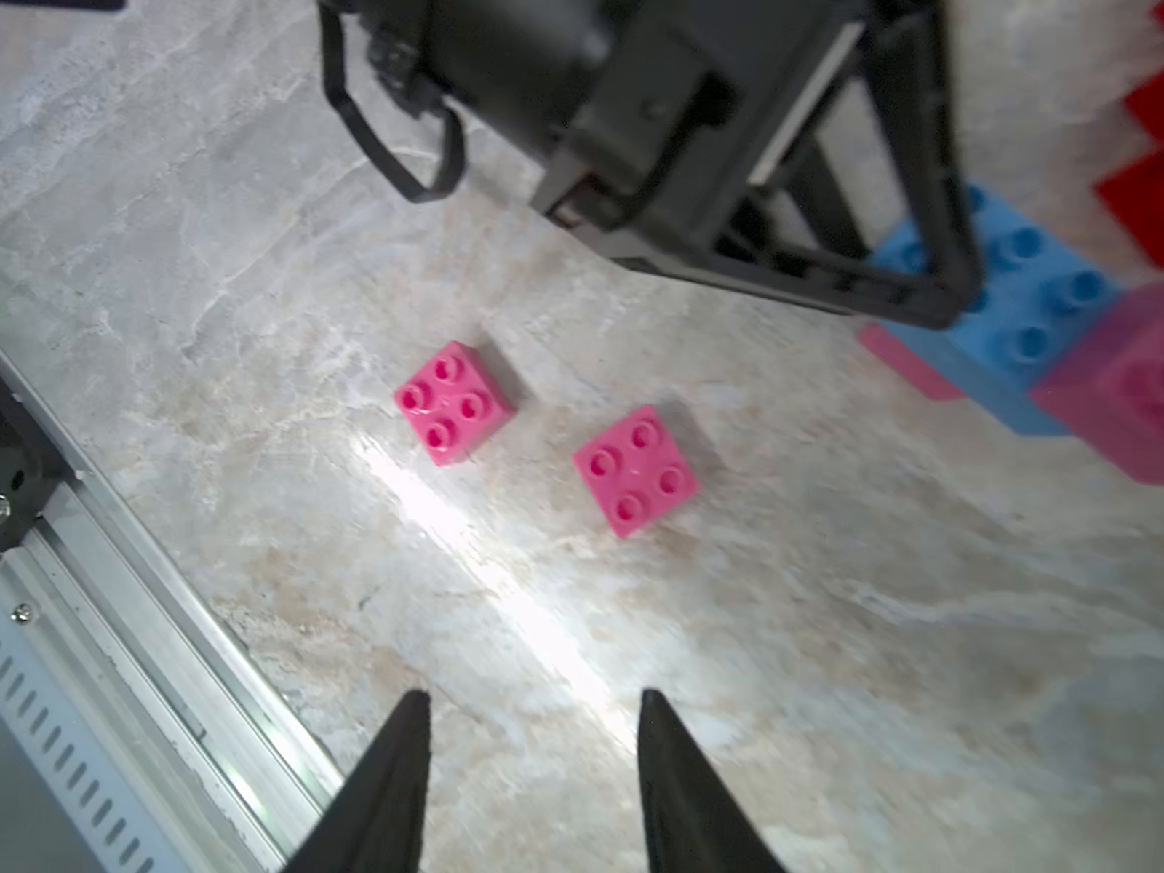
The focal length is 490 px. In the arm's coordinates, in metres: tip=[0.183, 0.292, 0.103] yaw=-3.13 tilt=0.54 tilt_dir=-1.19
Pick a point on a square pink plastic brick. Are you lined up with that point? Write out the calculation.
Square pink plastic brick: pixel (634, 468)
Where the gripper would land: (599, 591)
Gap right in the picture ≈ 0.014 m
Gap up in the picture ≈ 0.044 m
Picture right, in the arm's axes = (cos(yaw), sin(yaw)) = (cos(-3.13), sin(-3.13)) = (-1.000, -0.012)
Picture up, in the arm's axes = (-sin(yaw), cos(yaw)) = (0.012, -1.000)
Move = gap right × picture right + gap up × picture up = 0.014 × (-1.000, -0.012) + 0.044 × (0.012, -1.000) = (-0.013, -0.044) m
Target = tip + move = (0.183, 0.292) + (-0.013, -0.044) = (0.170, 0.248) m
Length of the move = √((-0.013)² + (-0.044)²) = 0.046 m
Lined up (within 0.02 m)? 0.046 ≥ 0.02, so no
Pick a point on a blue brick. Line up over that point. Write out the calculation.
Blue brick: pixel (1050, 295)
Where the gripper would land: (599, 591)
Gap right in the picture ≈ 0.115 m
Gap up in the picture ≈ 0.085 m
Picture right, in the arm's axes = (cos(yaw), sin(yaw)) = (cos(-3.13), sin(-3.13)) = (-1.000, -0.012)
Picture up, in the arm's axes = (-sin(yaw), cos(yaw)) = (0.012, -1.000)
Move = gap right × picture right + gap up × picture up = 0.115 × (-1.000, -0.012) + 0.085 × (0.012, -1.000) = (-0.114, -0.086) m
Target = tip + move = (0.183, 0.292) + (-0.114, -0.086) = (0.069, 0.206) m
Length of the move = √((-0.114)² + (-0.086)²) = 0.143 m
Lined up already (within 0.02 m)? 0.143 ≥ 0.02, so no
